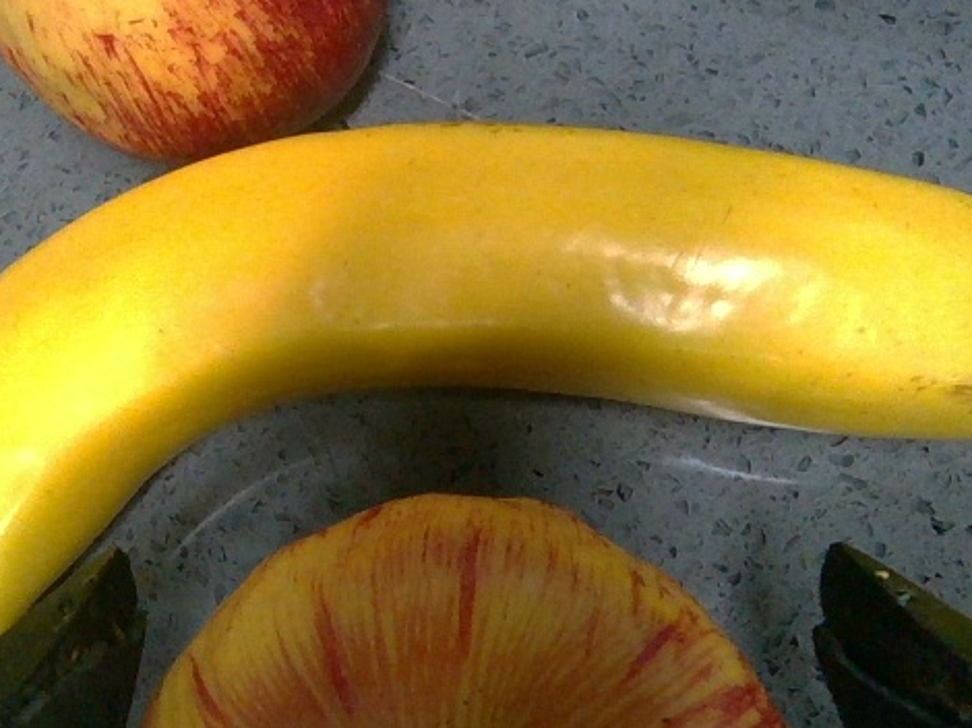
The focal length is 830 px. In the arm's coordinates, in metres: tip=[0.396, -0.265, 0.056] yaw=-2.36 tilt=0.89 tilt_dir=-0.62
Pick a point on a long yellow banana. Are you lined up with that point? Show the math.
Long yellow banana: at (451, 290)
Where the gripper would land if it went straight down: (472, 534)
Gap right in the image ≈ -0.002 m
Gap up in the image ≈ 0.033 m
Image right, in the arm's axes = (cos(yaw), sin(yaw)) = (cos(-2.36), sin(-2.36)) = (-0.710, -0.704)
Image up, in the arm's axes = (-sin(yaw), cos(yaw)) = (0.704, -0.710)
Move = gap right · image right + gap up · image up = -0.002 · (-0.710, -0.704) + 0.033 · (0.704, -0.710) = (0.025, -0.022) m
New position = tip + move = (0.396, -0.265) + (0.025, -0.022) = (0.421, -0.287) m
Distance to move = √(0.025² + (-0.022)²) = 0.033 m
Lined up (within 0.02 m)? 0.033 ≥ 0.02, so no
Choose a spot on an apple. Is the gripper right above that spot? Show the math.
Apple: at (472, 706)
Where the gripper would land if it went straight down: (472, 534)
Gap right in the image ≈ 0.002 m
Gap up in the image ≈ -0.019 m
Image right, in the arm's axes = (cos(yaw), sin(yaw)) = (cos(-2.36), sin(-2.36)) = (-0.710, -0.704)
Image up, in the arm's axes = (-sin(yaw), cos(yaw)) = (0.704, -0.710)
Move = gap right · image right + gap up · image up = 0.002 · (-0.710, -0.704) + (-0.019) · (0.704, -0.710) = (-0.015, 0.012) m
New position = tip + move = (0.396, -0.265) + (-0.015, 0.012) = (0.381, -0.253) m
Distance to move = √((-0.015)² + 0.012²) = 0.019 m
Lined up (within 0.02 m)? 0.019 < 0.02, so yes
